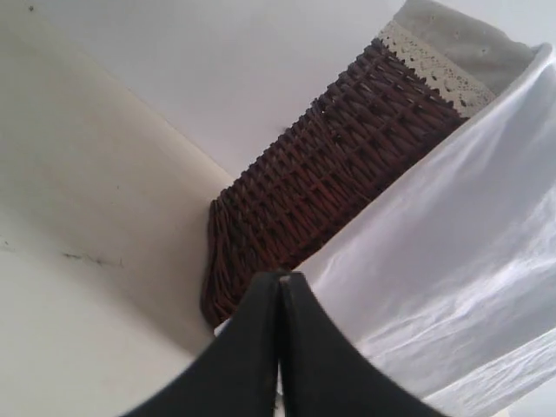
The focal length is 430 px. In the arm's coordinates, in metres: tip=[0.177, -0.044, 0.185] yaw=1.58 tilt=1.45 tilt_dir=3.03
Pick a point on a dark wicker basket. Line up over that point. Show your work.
Dark wicker basket: pixel (330, 182)
Where the gripper would land: below the picture
Error right in the picture ~ 0.106 m
Error up in the picture ~ 0.253 m
Picture right, in the arm's axes = (cos(yaw), sin(yaw)) = (cos(1.58), sin(1.58)) = (-0.009, 1.000)
Picture up, in the arm's axes = (-sin(yaw), cos(yaw)) = (-1.000, -0.009)
Move = error right * picture right + error up * picture up = 0.106 * (-0.009, 1.000) + 0.253 * (-1.000, -0.009) = (-0.254, 0.104) m
New position = tip + move = (0.177, -0.044) + (-0.254, 0.104) = (-0.077, 0.060) m
Length of the move = sqrt((-0.254)**2 + 0.104**2) = 0.274 m
Lined up before moving (within 0.02 m)? 0.274 >= 0.02, so no
